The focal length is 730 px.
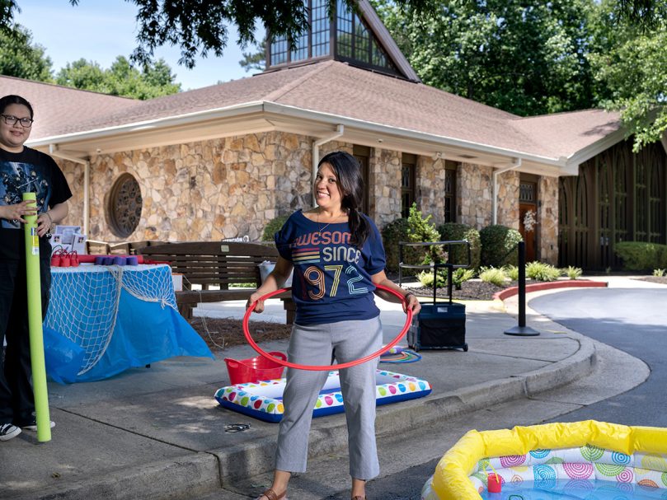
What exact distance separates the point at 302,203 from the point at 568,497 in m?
14.1

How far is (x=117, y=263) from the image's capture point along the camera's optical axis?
21.3ft

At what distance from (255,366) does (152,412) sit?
1050mm

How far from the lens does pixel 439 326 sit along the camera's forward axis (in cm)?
822

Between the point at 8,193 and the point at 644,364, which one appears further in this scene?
the point at 644,364

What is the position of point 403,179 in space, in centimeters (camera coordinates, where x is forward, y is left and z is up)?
(2070, -198, 200)

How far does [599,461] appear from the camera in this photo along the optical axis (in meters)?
4.26

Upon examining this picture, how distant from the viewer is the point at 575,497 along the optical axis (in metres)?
4.11

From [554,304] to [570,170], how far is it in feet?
34.6

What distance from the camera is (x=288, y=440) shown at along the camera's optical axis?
145 inches

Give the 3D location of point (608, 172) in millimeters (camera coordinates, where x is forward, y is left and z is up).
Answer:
(28297, -10609, 2986)

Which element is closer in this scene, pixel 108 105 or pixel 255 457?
pixel 255 457

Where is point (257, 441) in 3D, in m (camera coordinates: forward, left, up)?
(4.52, 0.47, -1.18)

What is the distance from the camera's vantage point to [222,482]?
13.8 feet

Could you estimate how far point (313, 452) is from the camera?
15.6 ft

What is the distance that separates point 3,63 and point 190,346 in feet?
115

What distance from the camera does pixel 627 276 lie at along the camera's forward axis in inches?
1023

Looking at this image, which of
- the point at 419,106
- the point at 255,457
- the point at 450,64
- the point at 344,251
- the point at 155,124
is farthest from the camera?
the point at 450,64

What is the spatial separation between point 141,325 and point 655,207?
29.1 meters

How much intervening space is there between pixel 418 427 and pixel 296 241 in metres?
2.44

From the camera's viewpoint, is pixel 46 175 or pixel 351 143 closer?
pixel 46 175

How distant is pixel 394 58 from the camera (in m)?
26.1

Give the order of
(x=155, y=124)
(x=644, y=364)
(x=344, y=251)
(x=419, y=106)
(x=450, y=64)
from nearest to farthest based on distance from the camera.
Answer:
1. (x=344, y=251)
2. (x=644, y=364)
3. (x=155, y=124)
4. (x=419, y=106)
5. (x=450, y=64)
